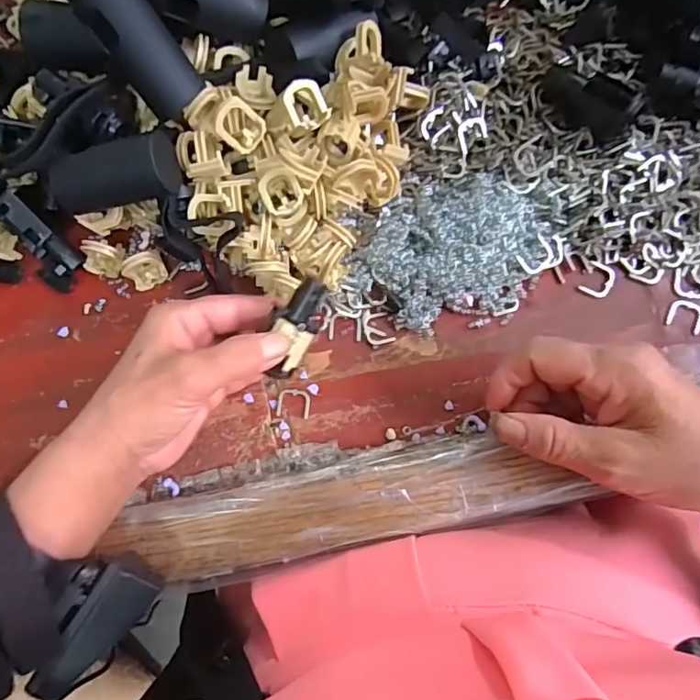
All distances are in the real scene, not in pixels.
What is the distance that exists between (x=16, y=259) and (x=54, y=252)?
3.1 cm

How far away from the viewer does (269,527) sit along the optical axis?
278mm

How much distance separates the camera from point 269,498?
0.924ft

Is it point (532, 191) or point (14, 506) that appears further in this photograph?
point (532, 191)

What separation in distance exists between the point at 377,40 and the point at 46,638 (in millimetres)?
351

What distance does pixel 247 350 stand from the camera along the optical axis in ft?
0.787

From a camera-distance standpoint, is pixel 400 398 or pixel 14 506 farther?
pixel 400 398

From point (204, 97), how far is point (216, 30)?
0.045 m

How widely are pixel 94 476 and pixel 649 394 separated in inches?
9.31

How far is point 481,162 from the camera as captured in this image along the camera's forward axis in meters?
0.330

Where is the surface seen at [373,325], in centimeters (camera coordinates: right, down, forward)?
(1.2, -1.3, 31.8)

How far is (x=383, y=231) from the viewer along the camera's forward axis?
0.310 metres

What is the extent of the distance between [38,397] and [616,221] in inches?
13.81

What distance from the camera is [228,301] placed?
0.266 metres

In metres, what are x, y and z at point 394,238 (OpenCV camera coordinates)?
(0.024, -0.062, 0.310)

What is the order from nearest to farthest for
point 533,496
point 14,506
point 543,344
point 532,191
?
1. point 14,506
2. point 543,344
3. point 533,496
4. point 532,191

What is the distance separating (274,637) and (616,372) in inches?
7.80

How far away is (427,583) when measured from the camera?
244 mm

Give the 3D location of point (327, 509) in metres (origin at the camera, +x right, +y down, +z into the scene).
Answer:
(-0.013, 0.088, 0.282)

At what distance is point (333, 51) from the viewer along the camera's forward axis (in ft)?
1.005

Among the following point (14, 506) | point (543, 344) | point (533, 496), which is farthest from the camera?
point (533, 496)

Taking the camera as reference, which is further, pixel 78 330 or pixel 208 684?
pixel 78 330

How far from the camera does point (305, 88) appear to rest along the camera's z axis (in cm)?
28.7
